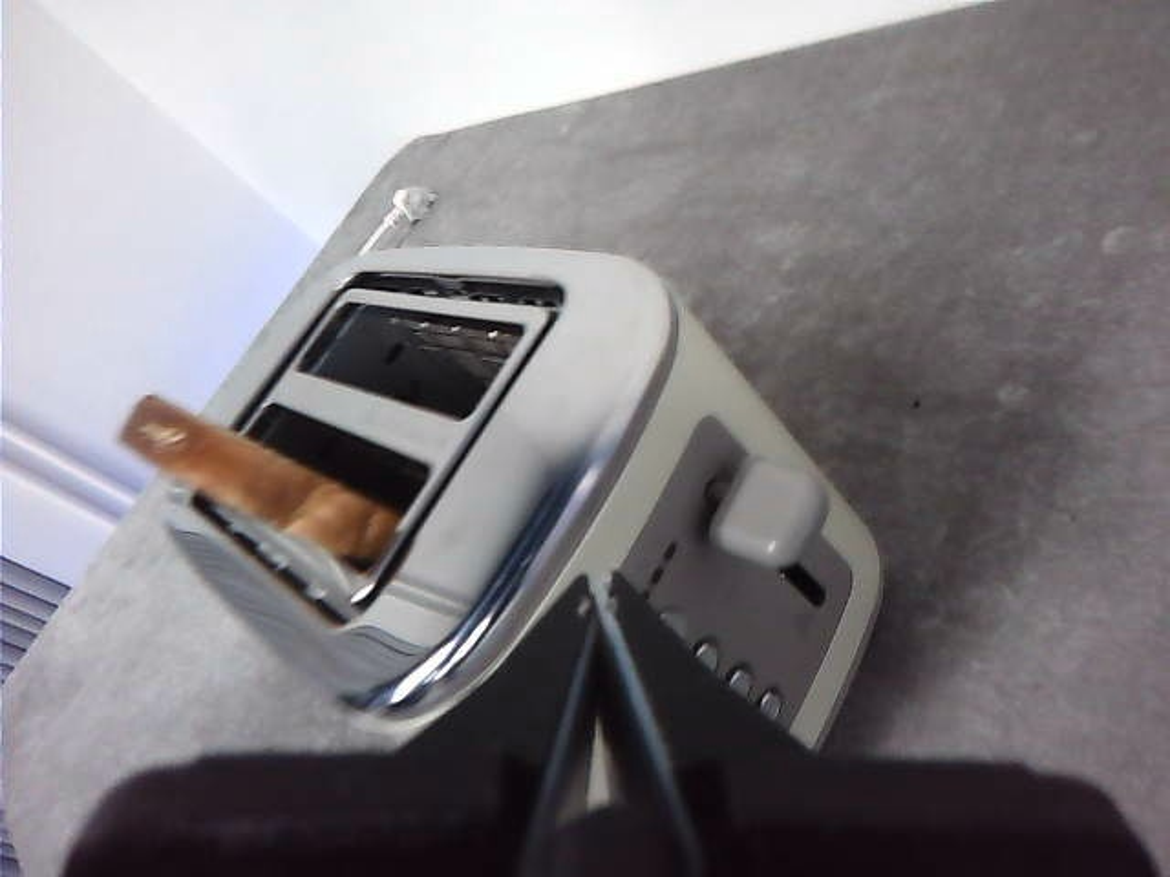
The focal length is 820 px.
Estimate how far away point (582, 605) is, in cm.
11.5
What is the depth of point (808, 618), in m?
0.276
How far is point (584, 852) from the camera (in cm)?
11.4
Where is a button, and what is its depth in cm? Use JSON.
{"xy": [763, 514], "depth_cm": 22.0}
